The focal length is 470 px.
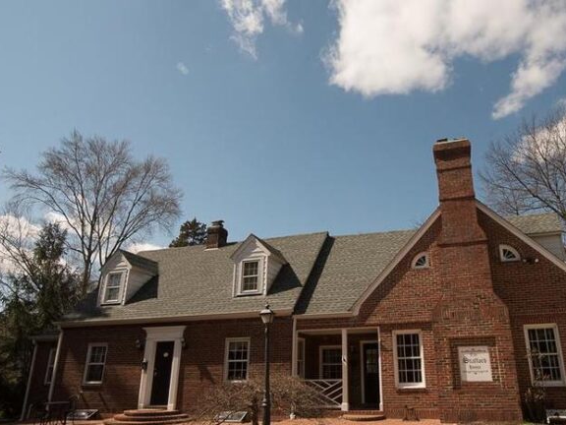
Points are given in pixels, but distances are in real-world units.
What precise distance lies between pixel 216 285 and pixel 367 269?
20.5 feet

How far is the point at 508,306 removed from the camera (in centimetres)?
1331

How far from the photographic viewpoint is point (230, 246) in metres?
22.8

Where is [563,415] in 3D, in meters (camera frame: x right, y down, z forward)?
(7.05, 5.10, 11.38)

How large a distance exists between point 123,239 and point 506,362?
26156 millimetres

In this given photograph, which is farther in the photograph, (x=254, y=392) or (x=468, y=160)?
(x=468, y=160)

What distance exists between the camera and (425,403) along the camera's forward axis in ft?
43.7

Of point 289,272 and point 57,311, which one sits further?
point 57,311

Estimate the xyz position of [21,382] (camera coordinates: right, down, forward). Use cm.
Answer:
(-1261, 818, 2308)

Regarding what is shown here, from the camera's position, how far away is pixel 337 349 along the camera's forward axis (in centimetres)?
1711

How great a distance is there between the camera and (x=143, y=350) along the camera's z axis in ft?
59.0

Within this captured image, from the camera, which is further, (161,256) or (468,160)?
(161,256)

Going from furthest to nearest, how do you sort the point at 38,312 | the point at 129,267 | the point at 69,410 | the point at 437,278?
the point at 38,312, the point at 129,267, the point at 69,410, the point at 437,278

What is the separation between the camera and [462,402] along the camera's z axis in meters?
12.2

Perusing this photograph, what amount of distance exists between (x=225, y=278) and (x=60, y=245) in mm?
15310

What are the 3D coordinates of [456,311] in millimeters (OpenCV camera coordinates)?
(4954, 2822, 13078)

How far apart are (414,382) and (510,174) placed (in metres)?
20.7

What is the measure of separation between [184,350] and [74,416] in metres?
4.59

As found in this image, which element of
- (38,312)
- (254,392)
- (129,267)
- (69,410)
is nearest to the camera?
(254,392)

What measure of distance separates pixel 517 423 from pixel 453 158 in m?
7.86

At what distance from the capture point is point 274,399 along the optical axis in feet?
41.4

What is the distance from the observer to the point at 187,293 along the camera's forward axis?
19282 mm

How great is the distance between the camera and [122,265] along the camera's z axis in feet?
68.0
